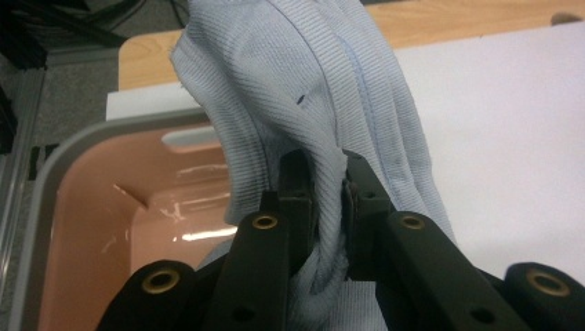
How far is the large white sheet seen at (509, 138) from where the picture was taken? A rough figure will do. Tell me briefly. Estimated at 0.28 m.
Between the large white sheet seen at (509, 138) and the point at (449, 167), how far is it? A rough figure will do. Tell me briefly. Estimated: 0.07 m.
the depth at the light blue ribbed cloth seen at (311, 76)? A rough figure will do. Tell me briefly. It's about 0.10 m away.
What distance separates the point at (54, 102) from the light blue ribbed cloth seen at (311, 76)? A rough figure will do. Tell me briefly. About 1.24 m, straight-line.
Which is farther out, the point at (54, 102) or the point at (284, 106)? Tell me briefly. My answer is the point at (54, 102).
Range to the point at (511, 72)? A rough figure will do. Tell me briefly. Depth: 0.31 m.
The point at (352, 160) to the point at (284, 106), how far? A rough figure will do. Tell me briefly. Around 0.03 m, point to point.
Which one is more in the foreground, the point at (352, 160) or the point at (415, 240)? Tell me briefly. The nearer one is the point at (415, 240).
